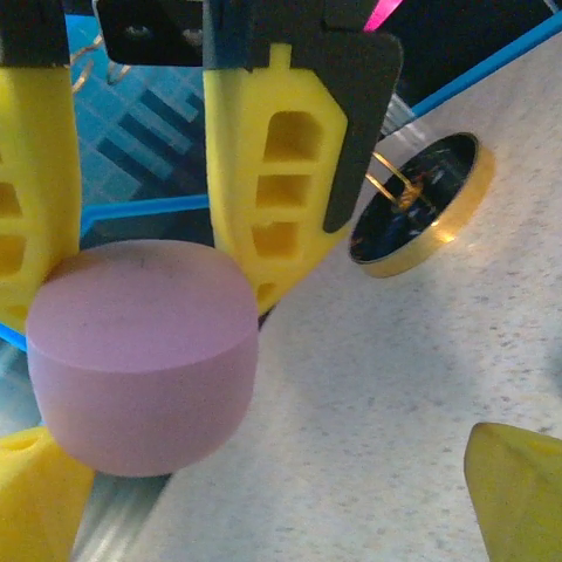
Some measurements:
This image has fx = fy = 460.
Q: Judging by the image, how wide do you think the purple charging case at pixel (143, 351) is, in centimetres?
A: 3.7
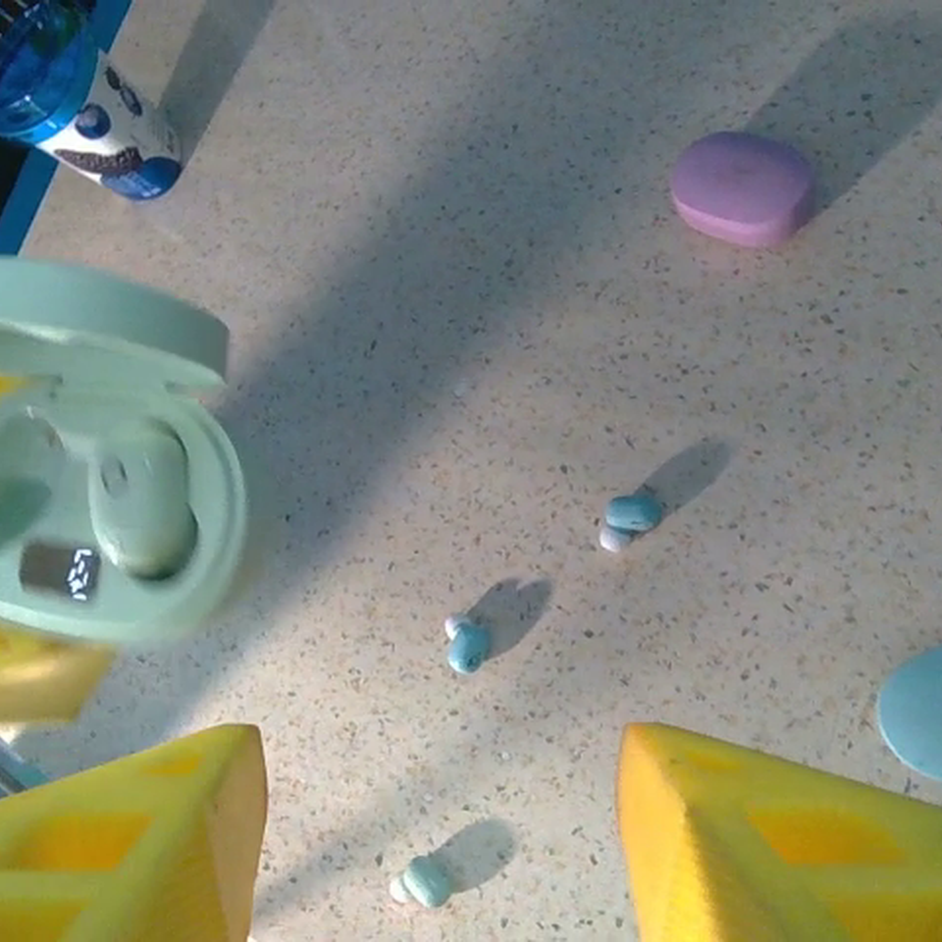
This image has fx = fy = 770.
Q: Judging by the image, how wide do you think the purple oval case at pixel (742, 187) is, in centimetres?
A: 5.9
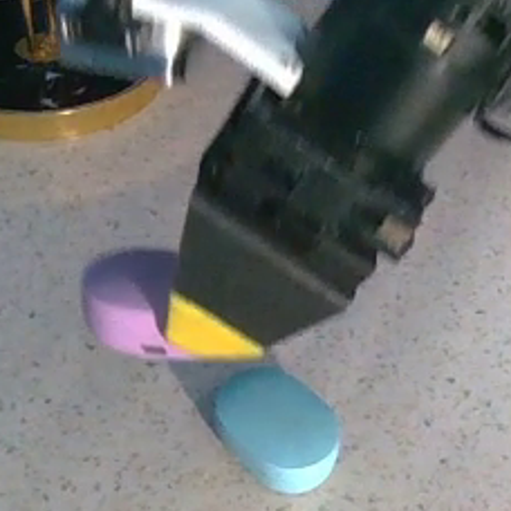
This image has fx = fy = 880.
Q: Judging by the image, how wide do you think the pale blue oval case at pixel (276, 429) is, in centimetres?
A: 4.2
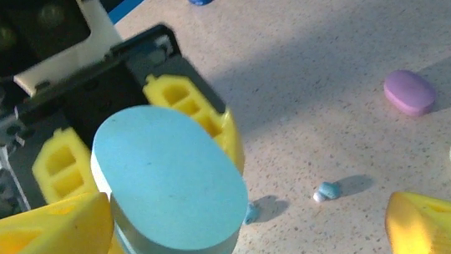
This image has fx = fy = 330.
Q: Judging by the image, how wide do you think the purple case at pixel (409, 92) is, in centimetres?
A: 5.9
